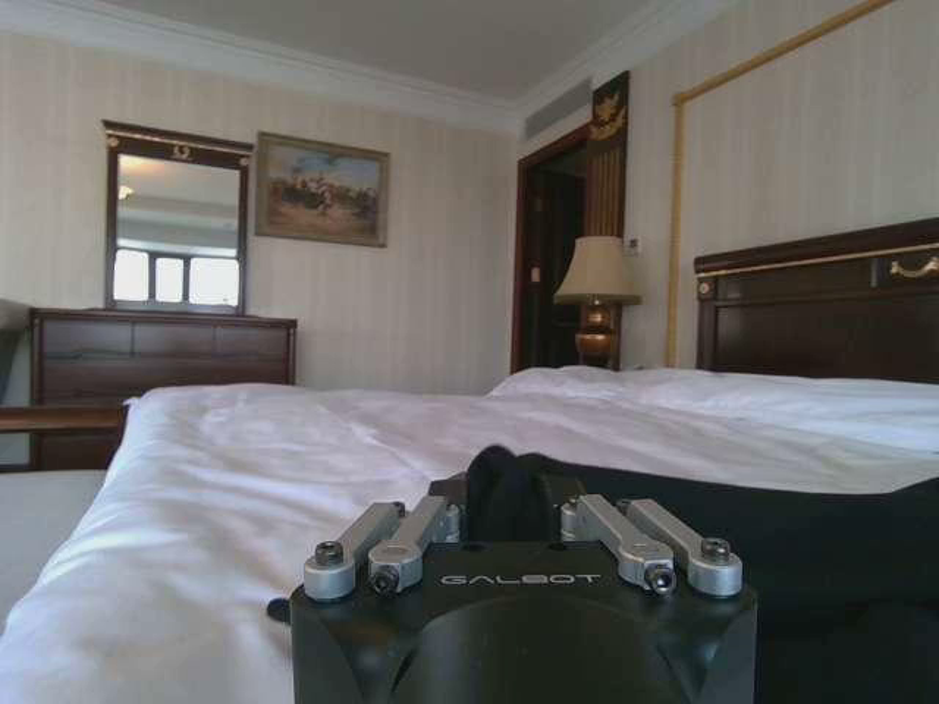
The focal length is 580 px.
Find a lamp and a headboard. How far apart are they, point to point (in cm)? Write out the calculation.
Lamp: at (594, 282), depth ≈ 276.3 cm
Headboard: at (842, 304), depth ≈ 200.2 cm
Gap in the image plane ≈ 72.8 cm
Depth gap = 276.3 − 200.2 = 76.1 cm
Distance = √(gap in the image plane² + depth gap²) = √(72.8² + 76.1²) = 105.3 cm
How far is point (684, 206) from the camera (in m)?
2.703
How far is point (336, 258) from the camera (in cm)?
360.2
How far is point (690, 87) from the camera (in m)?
2.682
